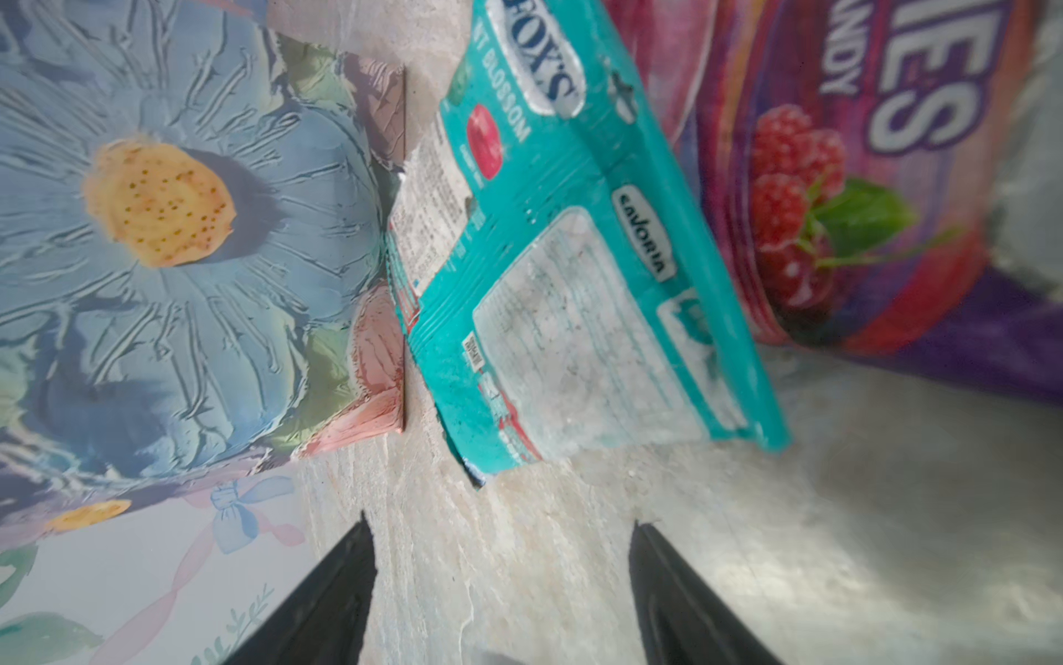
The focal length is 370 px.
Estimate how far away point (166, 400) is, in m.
0.131
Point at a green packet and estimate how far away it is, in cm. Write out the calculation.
Location: (570, 312)
Edges: (469, 45), (619, 445)
Size in pixels = √((619 - 469)² + (445 - 45)²) = 427 px
True size ≈ 10.9 cm
Distance from the camera = focal length · true size / size in pixels = 370 · 10.9 / 427 = 9.4 cm
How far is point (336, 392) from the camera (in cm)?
18.6
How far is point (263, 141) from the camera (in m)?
0.143
